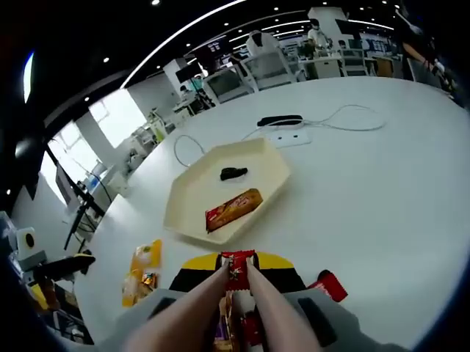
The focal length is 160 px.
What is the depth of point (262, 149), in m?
0.267
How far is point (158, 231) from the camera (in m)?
0.251
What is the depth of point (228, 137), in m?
0.416
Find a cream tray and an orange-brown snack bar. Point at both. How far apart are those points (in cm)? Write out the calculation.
Cream tray: pixel (272, 158), depth ≈ 23.3 cm
Orange-brown snack bar: pixel (234, 207), depth ≈ 19.6 cm
Gap across the image ≈ 9.0 cm
Depth gap = 23.3 − 19.6 = 3.7 cm
Straight-line distance = √(gap across the image² + depth gap²) = √(9.0² + 3.7²) = 9.7 cm
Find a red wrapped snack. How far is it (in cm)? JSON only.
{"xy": [238, 262], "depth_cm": 9.9}
